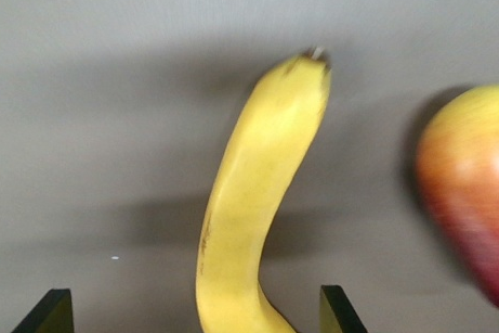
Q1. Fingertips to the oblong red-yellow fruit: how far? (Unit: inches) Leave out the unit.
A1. 5.2

